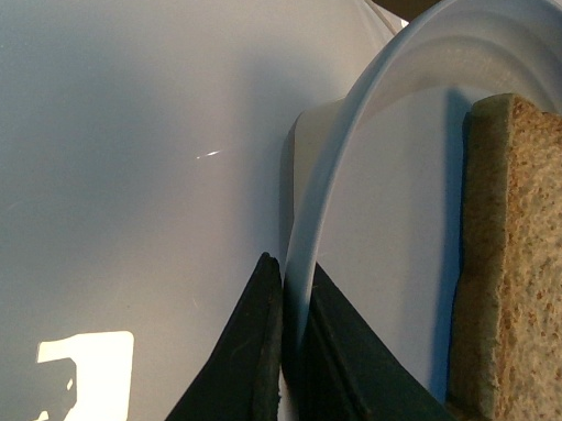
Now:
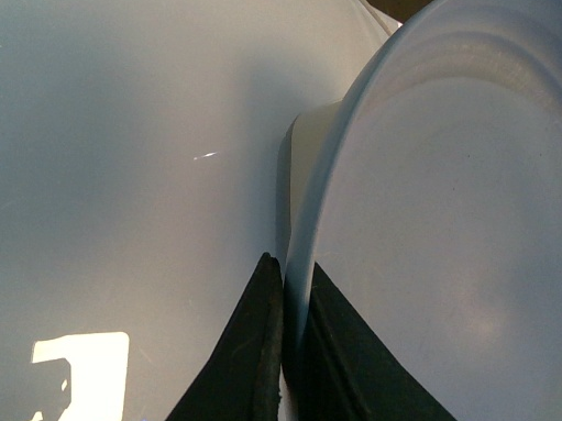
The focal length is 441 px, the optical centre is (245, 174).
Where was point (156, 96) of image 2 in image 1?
[159, 95]
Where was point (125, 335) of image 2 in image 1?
[130, 335]
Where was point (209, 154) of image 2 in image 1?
[212, 153]
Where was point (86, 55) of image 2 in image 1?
[88, 54]
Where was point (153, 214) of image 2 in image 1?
[156, 214]
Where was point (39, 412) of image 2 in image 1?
[44, 412]
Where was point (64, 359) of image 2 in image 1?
[69, 359]
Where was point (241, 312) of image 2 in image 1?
on the gripper
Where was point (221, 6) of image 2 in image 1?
[223, 4]
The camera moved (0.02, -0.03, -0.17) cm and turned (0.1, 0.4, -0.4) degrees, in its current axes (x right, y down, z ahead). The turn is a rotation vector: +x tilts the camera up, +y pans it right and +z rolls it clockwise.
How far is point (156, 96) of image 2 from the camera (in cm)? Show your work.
Match in image 1: (159, 95)
Lens distortion: small
With the camera's turn undone = (159, 95) rotated by (-0.1, -0.4, 0.4) degrees = (156, 95)
Shift in y = 95 - 96 = -1 px, too small to triangulate
Estimated depth ≈ 41.6 cm
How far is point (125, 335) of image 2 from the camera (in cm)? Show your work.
Match in image 1: (130, 335)
Lens distortion: small
With the camera's turn undone = (130, 335) rotated by (-0.1, -0.4, 0.4) degrees = (126, 335)
Shift in x = 126 - 125 = 1 px, too small to triangulate
Estimated depth ≈ 35.5 cm
